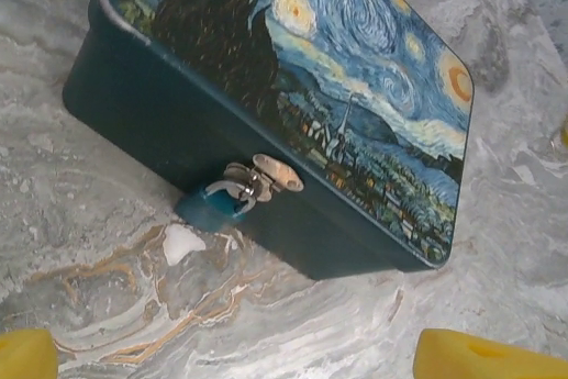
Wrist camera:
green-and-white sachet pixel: not in frame
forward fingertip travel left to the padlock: 3.9 inches
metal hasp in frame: yes
